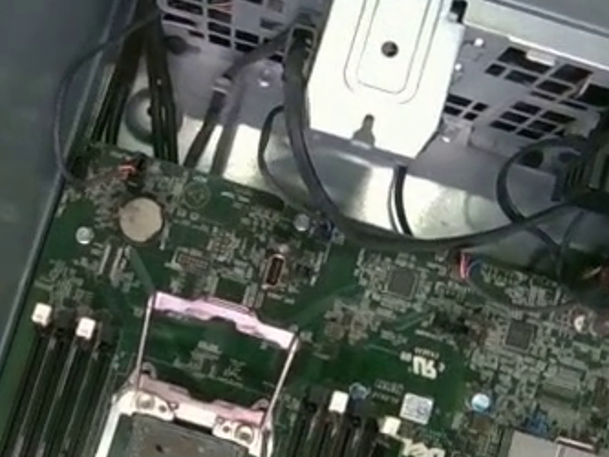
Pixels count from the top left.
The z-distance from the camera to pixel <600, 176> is 27.8 cm.
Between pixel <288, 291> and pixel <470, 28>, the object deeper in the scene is pixel <288, 291>.
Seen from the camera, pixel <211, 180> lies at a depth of 33.8 cm.
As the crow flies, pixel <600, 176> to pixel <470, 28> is 7.1 cm.
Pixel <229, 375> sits 32.5 cm from the camera.
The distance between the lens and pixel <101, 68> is 34.1 cm.
